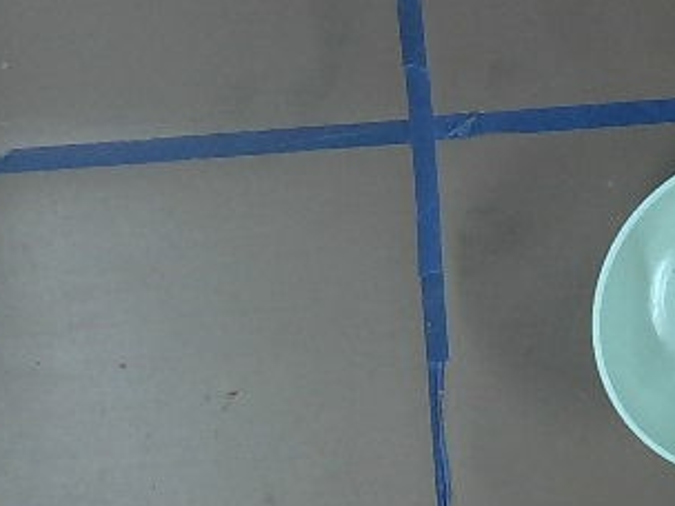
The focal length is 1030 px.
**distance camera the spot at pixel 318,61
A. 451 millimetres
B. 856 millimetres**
A

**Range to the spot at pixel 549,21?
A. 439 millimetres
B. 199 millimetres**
A

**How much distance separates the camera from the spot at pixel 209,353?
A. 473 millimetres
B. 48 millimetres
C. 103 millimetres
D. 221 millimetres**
A

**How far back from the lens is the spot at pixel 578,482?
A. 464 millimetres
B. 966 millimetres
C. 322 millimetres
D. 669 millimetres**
A

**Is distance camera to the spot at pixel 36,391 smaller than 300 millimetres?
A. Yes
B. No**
B

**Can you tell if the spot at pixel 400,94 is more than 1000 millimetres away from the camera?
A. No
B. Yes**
A

